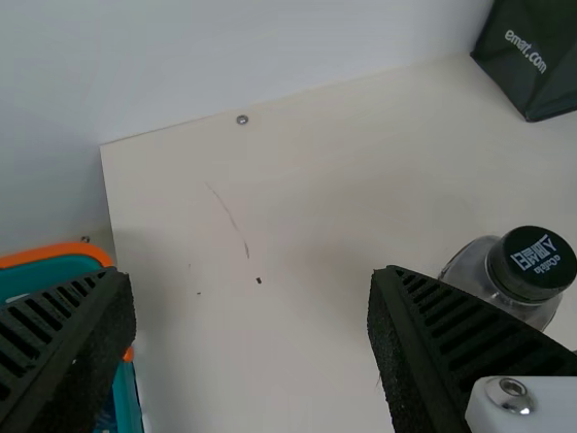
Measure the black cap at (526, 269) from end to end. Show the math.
Physical size ≈ 4.2 cm
Endpoints: (505, 291), (560, 236)
Size in pixels = √((560 − 505)² + (291 − 236)²) = 78 px
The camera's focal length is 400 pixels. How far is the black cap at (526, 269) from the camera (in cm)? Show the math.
Depth = focal length × physical size ÷ size in pixels = 400 × 4.2 ÷ 78 = 21.5 cm
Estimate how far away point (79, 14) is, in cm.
34.9
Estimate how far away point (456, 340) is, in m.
0.087
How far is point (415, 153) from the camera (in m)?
0.452
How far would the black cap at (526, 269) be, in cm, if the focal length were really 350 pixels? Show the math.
Depth = focal length × physical size ÷ size in pixels = 350 × 4.2 ÷ 78 = 18.8 cm
